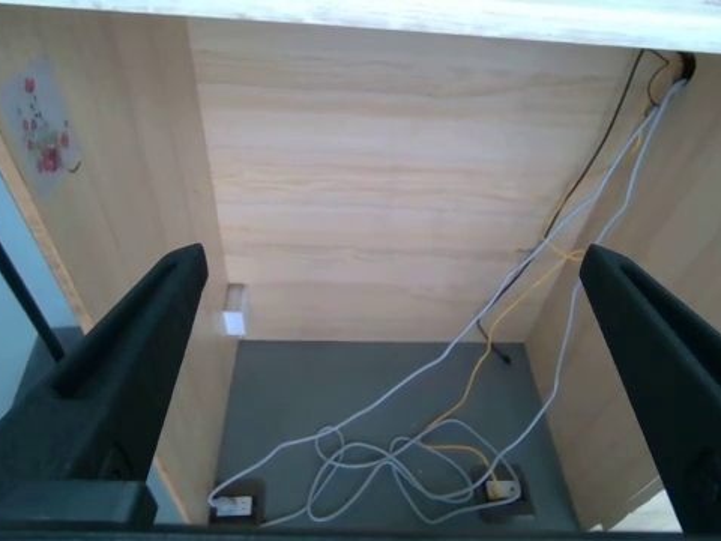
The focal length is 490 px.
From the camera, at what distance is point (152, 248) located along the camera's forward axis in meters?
0.577

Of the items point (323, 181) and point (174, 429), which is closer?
point (174, 429)

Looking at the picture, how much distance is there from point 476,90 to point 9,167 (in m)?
0.648

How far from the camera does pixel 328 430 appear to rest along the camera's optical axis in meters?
1.063

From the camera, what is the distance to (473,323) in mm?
1185

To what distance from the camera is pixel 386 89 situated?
2.568ft

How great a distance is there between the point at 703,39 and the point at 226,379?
38.07 inches

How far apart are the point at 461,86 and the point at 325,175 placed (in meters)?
0.264

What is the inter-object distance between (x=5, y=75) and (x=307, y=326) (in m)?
0.889

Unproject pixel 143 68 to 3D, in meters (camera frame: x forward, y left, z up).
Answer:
(0.555, 0.233, 0.216)

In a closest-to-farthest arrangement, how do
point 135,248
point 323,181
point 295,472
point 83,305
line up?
point 83,305 < point 135,248 < point 323,181 < point 295,472

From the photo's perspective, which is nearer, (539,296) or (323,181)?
(323,181)

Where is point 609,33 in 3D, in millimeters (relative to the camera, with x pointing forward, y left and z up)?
(267, -129, 122)

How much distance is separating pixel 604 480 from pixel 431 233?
1.801ft

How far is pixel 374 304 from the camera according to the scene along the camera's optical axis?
3.701 ft

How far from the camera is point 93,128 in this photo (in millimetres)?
440

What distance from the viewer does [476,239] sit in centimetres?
101.1

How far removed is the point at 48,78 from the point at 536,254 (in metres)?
0.894

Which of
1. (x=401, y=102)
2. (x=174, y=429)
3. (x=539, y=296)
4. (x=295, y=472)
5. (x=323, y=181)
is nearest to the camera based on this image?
(x=174, y=429)

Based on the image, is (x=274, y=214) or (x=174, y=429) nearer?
(x=174, y=429)

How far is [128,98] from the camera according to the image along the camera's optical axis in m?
0.515

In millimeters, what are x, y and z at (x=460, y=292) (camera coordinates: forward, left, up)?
(1116, -219, -51)

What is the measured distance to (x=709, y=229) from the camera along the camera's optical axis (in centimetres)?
71.0
